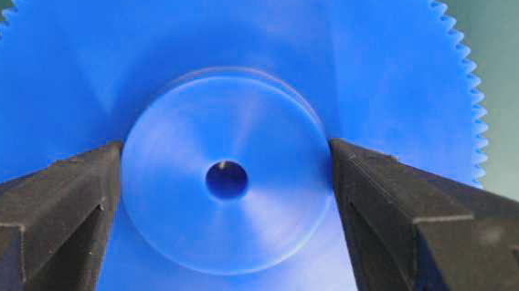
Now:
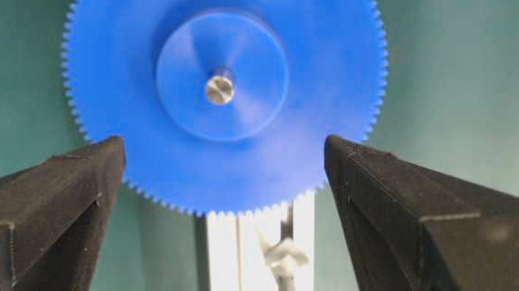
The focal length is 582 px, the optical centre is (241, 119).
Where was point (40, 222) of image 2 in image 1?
on the gripper
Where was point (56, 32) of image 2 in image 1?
hidden
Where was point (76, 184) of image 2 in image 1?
on the gripper
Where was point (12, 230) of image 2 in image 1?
on the gripper
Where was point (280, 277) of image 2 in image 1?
out of view
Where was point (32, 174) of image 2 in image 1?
on the gripper
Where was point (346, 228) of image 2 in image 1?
on the gripper
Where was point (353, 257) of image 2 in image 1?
on the gripper
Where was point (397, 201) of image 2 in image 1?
on the gripper
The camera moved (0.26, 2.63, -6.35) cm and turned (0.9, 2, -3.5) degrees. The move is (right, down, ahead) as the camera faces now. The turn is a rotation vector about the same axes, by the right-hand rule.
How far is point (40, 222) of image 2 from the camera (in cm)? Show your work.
Same point in image 1: it moves with the camera, so can't triangulate
Depth ≈ 11.0 cm
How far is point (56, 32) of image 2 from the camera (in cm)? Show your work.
Same point in image 1: hidden, so can't triangulate
Depth ≈ 31.9 cm
